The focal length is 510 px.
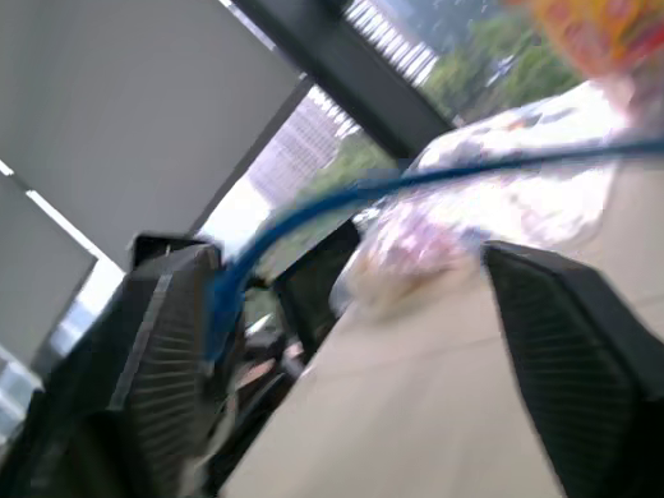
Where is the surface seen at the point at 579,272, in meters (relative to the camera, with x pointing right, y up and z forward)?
(0.039, -0.004, 0.080)

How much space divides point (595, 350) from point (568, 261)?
23mm

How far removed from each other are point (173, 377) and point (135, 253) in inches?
9.99

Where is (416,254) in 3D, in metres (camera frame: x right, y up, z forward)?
(0.084, -0.005, 0.508)

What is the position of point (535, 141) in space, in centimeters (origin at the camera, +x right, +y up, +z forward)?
(18.9, 10.1, 47.2)

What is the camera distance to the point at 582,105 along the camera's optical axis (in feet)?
1.429

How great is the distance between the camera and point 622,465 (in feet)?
0.212

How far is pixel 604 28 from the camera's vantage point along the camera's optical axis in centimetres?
31.4

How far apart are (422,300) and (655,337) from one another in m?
0.418

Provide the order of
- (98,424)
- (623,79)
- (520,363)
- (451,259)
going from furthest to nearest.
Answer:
(451,259) > (623,79) > (520,363) > (98,424)

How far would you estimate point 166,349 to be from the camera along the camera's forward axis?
0.229ft

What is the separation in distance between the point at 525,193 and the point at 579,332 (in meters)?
0.393

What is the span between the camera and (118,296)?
7.3 centimetres

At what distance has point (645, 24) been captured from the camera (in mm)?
302

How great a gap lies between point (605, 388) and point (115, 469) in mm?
62

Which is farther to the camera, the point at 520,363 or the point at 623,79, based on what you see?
the point at 623,79

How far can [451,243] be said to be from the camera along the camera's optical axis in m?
0.480

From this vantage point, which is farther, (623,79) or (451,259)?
(451,259)

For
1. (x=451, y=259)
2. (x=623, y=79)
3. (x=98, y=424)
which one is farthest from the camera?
(x=451, y=259)

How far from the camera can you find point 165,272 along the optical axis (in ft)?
0.257

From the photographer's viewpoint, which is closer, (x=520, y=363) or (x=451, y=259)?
(x=520, y=363)

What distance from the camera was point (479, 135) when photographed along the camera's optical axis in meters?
0.563
